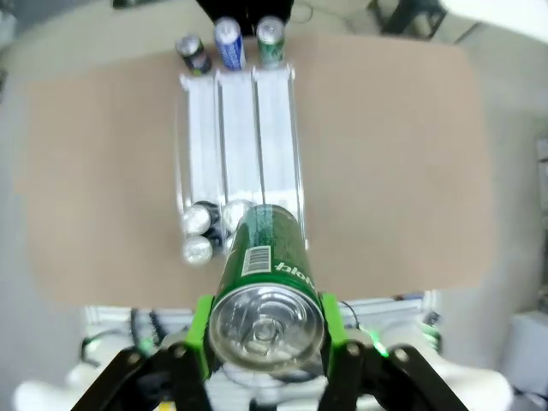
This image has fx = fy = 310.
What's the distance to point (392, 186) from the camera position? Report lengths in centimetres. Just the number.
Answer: 63.3
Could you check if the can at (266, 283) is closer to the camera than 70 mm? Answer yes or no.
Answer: no
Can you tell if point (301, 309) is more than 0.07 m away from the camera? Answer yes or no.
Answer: yes
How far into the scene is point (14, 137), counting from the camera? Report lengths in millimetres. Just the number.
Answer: 1525
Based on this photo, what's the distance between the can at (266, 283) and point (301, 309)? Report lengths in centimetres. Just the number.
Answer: 1.7
